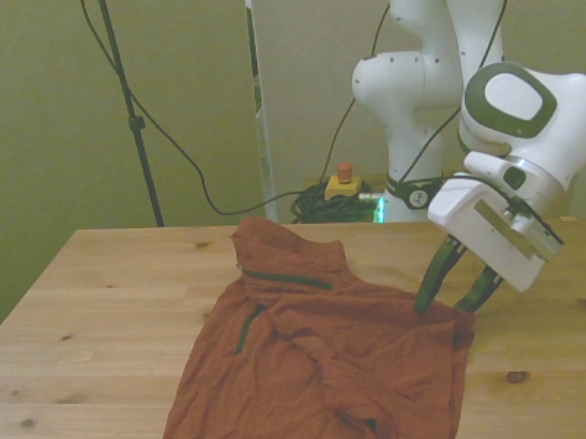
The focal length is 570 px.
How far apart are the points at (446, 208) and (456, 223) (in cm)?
2.2
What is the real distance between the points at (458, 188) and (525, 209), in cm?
9.5
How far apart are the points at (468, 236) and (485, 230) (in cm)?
2.6
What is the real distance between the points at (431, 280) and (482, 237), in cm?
8.0
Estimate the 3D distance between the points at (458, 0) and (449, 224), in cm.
33.6
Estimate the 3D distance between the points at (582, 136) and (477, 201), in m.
0.147
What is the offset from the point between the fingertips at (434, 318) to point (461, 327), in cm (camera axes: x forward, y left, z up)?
1.2, -3.6, -1.2
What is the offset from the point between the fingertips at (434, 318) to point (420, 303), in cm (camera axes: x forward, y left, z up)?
-2.9, 2.3, 2.0
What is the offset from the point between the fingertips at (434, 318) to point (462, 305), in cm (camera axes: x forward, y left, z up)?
2.2, -4.0, 1.5
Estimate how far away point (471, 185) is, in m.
0.651
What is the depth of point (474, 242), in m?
0.687
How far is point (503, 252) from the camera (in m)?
0.716
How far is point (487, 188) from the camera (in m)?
0.657
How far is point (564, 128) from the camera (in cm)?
67.4
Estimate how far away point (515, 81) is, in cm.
67.9
